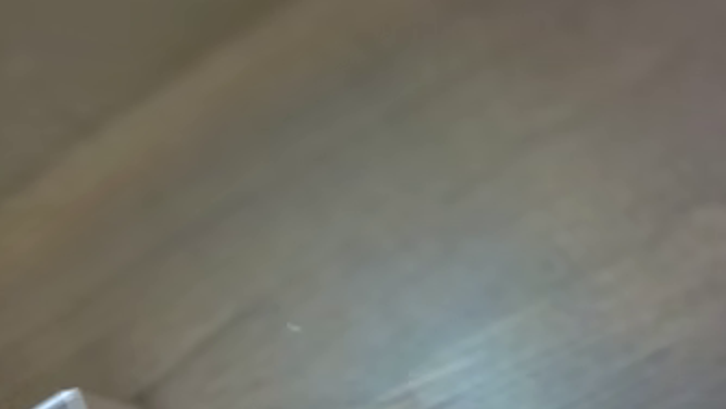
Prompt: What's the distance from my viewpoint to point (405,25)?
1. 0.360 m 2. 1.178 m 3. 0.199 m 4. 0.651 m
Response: 4

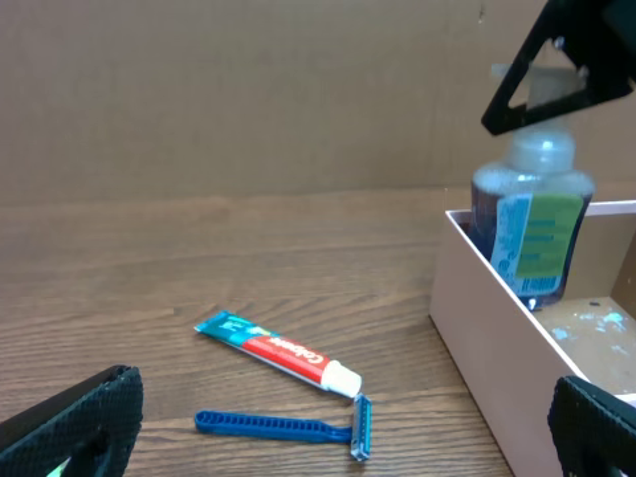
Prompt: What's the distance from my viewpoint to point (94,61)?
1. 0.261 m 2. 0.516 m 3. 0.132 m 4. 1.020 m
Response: 2

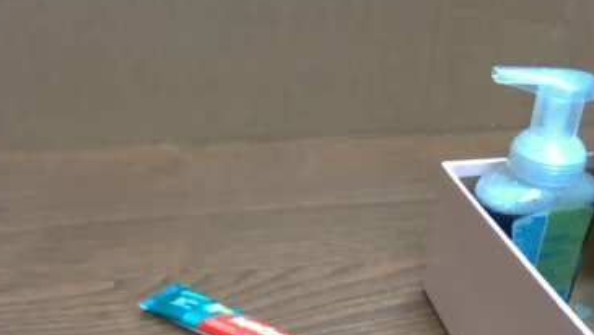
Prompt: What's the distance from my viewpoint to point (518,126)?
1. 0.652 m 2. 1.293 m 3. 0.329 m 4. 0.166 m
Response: 1

